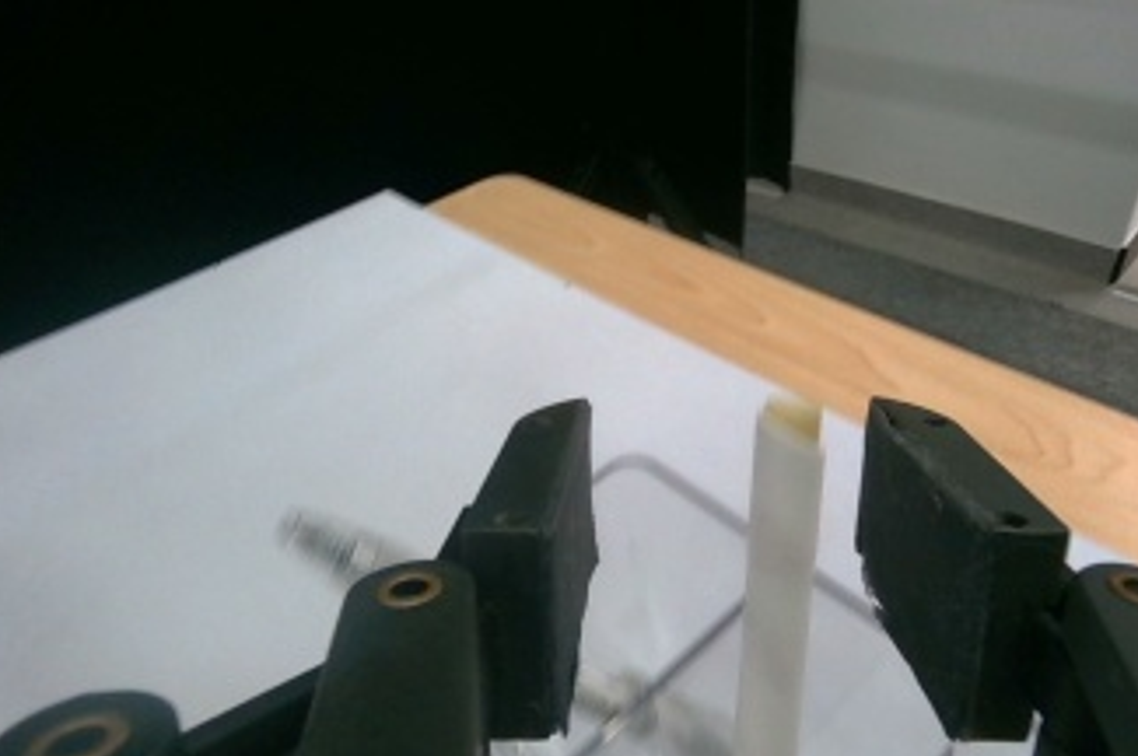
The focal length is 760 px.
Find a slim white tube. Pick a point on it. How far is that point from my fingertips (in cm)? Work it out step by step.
Where the fingertips would meet: pixel (720, 463), depth ≈ 11.2 cm
Slim white tube: pixel (789, 428), depth ≈ 12.9 cm
Forward = object depth - fingertip depth = 12.9 - 11.2 = 1.7 cm
Right of the fingertips ≈ 1.3 cm
Down from the fingertips ≈ -0.5 cm
Straight-line distance = √(forward² + right² + down²) = √(1.7² + 1.3² + (-0.5)²) = 2.2 cm
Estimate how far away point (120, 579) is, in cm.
29.0
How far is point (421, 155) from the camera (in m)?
1.044
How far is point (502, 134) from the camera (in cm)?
116.2
